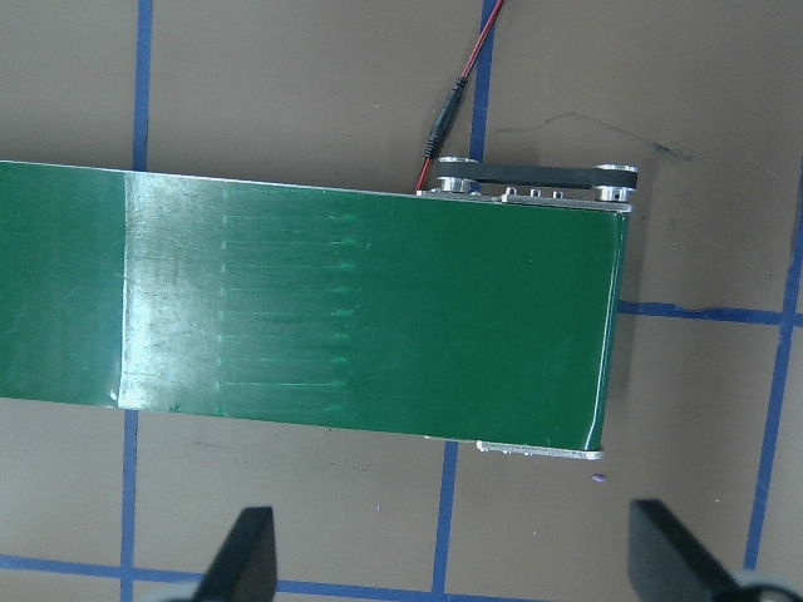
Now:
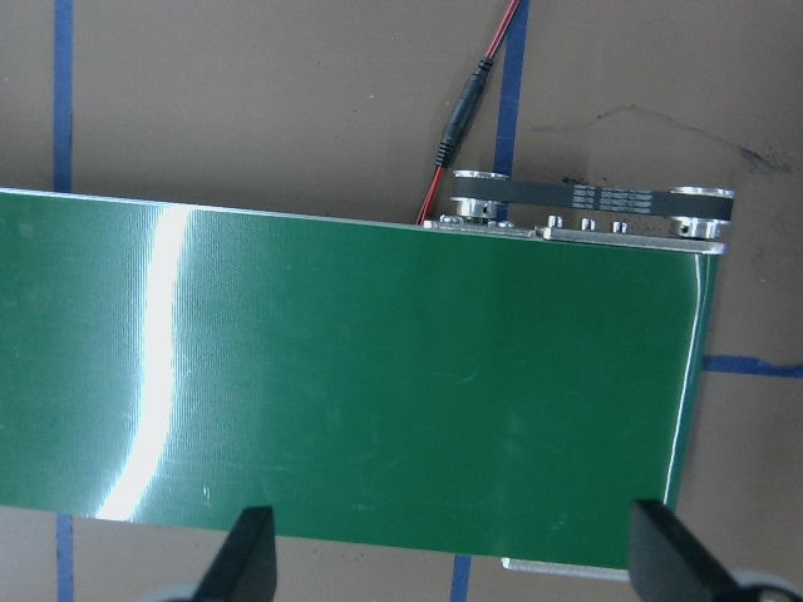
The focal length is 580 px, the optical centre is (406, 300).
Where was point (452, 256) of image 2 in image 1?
[436, 215]
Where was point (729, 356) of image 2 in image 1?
[652, 303]
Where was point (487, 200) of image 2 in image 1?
[463, 178]
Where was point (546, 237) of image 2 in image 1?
[503, 201]
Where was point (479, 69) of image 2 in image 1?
[457, 85]
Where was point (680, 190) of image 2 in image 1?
[600, 166]
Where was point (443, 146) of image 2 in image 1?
[431, 142]
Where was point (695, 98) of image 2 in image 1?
[619, 106]
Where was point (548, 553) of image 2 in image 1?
[510, 439]
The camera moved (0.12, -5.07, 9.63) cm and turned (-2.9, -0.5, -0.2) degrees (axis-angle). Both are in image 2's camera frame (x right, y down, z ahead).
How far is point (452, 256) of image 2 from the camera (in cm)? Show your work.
Match in image 1: (436, 215)
Lens distortion: small
Corrected for the turn = (436, 215) rotated by (2.9, 0.5, 0.2) degrees = (442, 185)
Disparity in y = 185 - 256 = -71 px
Pixels from centre = 185 - 300 = -115 px
Depth = (focal length * move down - pixels from centre * move ahead) / disparity = (580 * (-5.07) - (-115) * 9.63) / (-71) = (-2940.6 - (-1107.45)) / (-71) = -1833.15 / (-71) = 25.8 cm
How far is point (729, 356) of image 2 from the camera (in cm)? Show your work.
Match in image 1: (652, 303)
Lens distortion: small
Corrected for the turn = (652, 303) rotated by (2.9, 0.5, 0.2) degrees = (658, 274)
Disparity in y = 274 - 356 = -82 px
Pixels from centre = 274 - 300 = -26 px
Depth = (focal length * move down - pixels from centre * move ahead) / disparity = (580 * (-5.07) - (-26) * 9.63) / (-82) = (-2940.6 - (-250.38)) / (-82) = -2690.22 / (-82) = 32.8 cm
